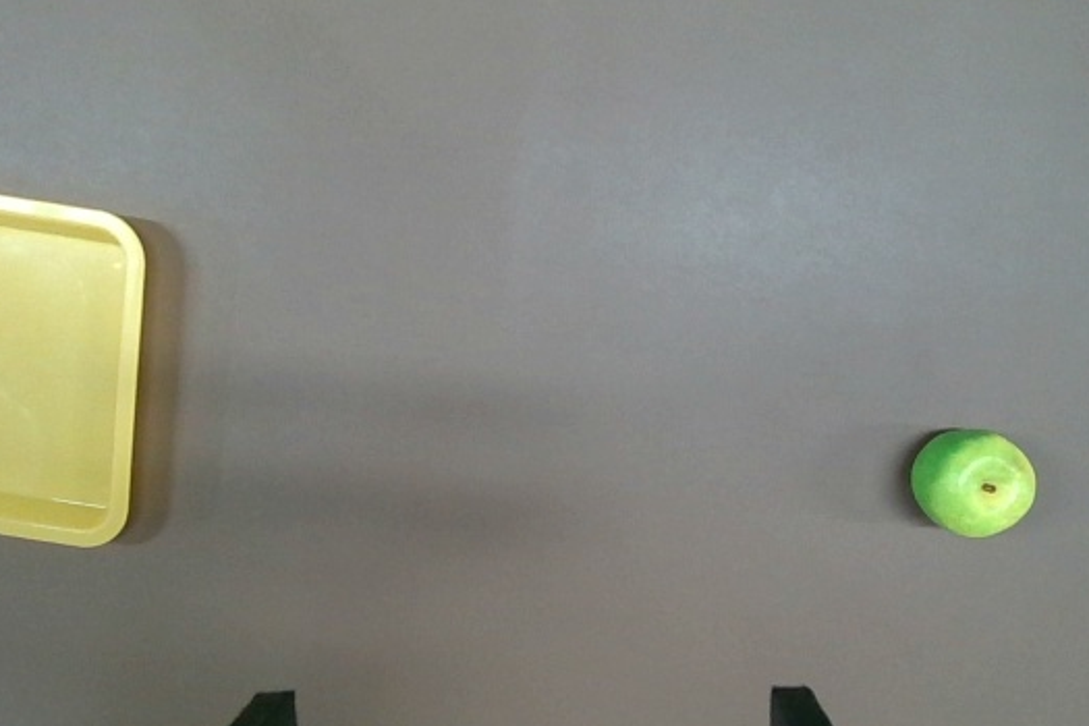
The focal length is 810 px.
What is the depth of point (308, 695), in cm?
68.2
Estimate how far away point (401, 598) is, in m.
0.67
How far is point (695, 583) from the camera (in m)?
0.66
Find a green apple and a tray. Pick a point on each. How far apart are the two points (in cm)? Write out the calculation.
Green apple: pixel (971, 480), depth ~ 57.0 cm
Tray: pixel (32, 285), depth ~ 63.2 cm
Difference across the image ~ 73.1 cm
Depth difference = 63.2 - 57.0 = 6.2 cm
Total distance = sqrt(difference across the image**2 + depth difference**2) = sqrt(73.1**2 + 6.2**2) = 73.4 cm
